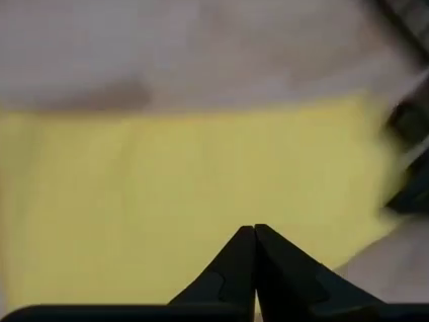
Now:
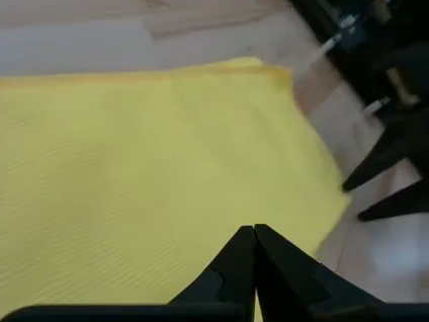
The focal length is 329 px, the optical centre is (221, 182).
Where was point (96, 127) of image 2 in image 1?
[257, 150]
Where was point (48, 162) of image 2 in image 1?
[237, 168]
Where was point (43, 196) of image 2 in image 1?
[236, 184]
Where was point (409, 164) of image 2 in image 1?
out of view
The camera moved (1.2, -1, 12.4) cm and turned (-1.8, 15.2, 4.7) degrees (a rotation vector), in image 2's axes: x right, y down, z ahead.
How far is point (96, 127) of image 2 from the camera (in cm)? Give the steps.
Same point in image 1: (257, 150)
Lens distortion: small
With the camera's turn undone = (257, 150) rotated by (1.8, -15.2, -4.7) degrees = (166, 140)
Parallax in x = 166 − 96 = 70 px
Pixels from centre = 166 − 221 = -55 px
Depth = (focal length × move right − pixels from centre × move ahead) ÷ parallax = (329 × 1.2 − (-55) × 12.4) ÷ 70 = (394.8 − (-682)) ÷ 70 = 1076.8 ÷ 70 = 15.4 cm
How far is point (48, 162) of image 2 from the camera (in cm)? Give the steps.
Same point in image 1: (237, 168)
Lens distortion: small
With the camera's turn undone = (237, 168) rotated by (1.8, -15.2, -4.7) degrees = (147, 159)
Parallax in x = 147 − 48 = 99 px
Pixels from centre = 147 − 221 = -74 px
Depth = (focal length × move right − pixels from centre × move ahead) ÷ parallax = (329 × 1.2 − (-74) × 12.4) ÷ 99 = (394.8 − (-917.6)) ÷ 99 = 1312.4 ÷ 99 = 13.3 cm
